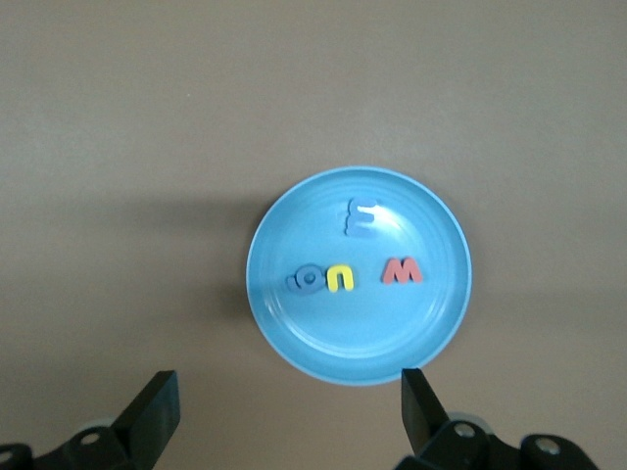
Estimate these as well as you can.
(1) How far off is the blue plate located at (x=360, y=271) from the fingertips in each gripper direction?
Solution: right by 2.1 inches, up by 0.2 inches, forward by 7.4 inches
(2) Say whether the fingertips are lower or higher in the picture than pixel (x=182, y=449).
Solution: higher
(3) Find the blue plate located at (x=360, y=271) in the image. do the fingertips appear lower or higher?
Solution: lower
